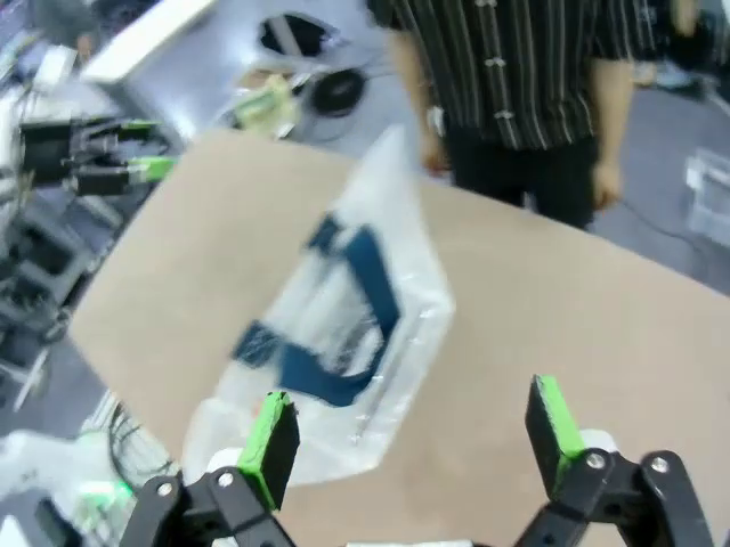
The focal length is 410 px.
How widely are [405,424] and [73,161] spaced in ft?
1.65

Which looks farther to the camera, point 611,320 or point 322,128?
point 322,128

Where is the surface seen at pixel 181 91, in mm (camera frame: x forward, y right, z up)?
(2733, -1427, 1476)

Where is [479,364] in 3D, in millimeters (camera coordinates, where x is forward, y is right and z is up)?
(525, 151, -109)

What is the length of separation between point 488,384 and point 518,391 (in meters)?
0.04

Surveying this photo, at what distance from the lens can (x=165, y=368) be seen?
58.8 cm

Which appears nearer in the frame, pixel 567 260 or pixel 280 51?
pixel 567 260

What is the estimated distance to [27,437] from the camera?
0.48 m

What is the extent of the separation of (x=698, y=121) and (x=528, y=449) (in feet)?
8.20

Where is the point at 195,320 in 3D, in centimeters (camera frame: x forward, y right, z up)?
(62.1, -27.4, -6.3)

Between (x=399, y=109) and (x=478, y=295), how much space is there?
6.245 ft

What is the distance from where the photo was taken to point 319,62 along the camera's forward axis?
258.4 centimetres

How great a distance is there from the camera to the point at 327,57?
260.6 cm

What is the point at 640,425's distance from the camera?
442mm

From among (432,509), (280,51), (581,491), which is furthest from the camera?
(280,51)

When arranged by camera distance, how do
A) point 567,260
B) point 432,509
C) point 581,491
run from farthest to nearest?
1. point 567,260
2. point 432,509
3. point 581,491

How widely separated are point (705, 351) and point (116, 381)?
940 mm

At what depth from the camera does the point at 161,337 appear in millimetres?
615

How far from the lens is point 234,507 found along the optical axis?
0.265ft

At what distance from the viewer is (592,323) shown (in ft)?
1.71

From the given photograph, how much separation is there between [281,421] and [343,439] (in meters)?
0.42

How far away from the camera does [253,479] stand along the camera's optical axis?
96mm

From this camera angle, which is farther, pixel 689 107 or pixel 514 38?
pixel 689 107
